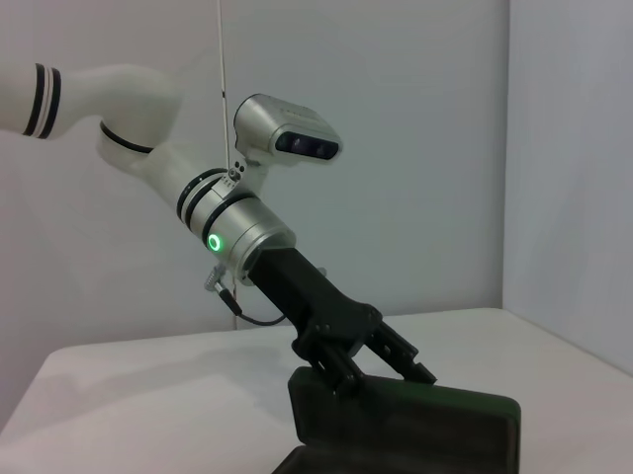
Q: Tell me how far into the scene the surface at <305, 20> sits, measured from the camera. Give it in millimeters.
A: About 701mm from the camera.
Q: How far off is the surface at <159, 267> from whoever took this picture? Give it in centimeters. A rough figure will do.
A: It's 73cm away.
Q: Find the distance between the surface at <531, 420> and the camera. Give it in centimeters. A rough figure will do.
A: Roughly 52cm.
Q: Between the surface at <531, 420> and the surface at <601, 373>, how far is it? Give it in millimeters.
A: ~155mm
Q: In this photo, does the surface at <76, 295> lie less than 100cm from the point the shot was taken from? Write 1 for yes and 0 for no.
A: 1
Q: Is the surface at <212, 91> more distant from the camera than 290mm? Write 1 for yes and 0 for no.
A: 1
